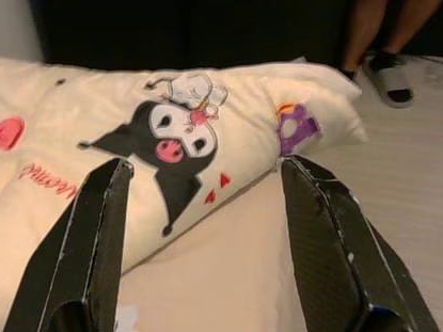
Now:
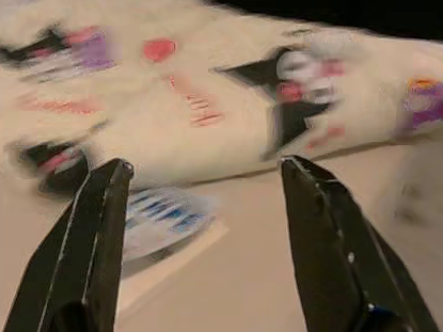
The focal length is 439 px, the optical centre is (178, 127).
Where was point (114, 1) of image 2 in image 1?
out of view
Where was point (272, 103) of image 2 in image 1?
[155, 168]
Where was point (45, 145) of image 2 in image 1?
out of view
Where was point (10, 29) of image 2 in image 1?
out of view
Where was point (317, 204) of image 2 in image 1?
on the gripper
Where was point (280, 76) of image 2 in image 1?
[156, 135]
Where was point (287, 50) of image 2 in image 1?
[153, 105]
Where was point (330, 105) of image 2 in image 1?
[215, 153]
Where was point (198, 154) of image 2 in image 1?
hidden
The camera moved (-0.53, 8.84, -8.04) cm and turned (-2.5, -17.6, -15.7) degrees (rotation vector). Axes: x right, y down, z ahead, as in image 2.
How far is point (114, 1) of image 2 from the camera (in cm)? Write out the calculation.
In image 1: out of view, so can't triangulate
Depth by eye ≈ 105.9 cm
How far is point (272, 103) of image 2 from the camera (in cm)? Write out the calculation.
In image 1: (155, 168)
Lens distortion: small
Without the rotation = (155, 168) rotated by (2.5, 17.6, 15.7) degrees = (282, 161)
Disparity in y = 161 − 103 = 58 px
Pixels from centre = 161 − 127 = 34 px
Depth = (focal length × move down − pixels from centre × move ahead) / disparity = (439 × 8.84 − 34 × (-8.04)) / 58 = (3880.76 − (-273.36)) / 58 = 4154.12 / 58 = 71.6 cm
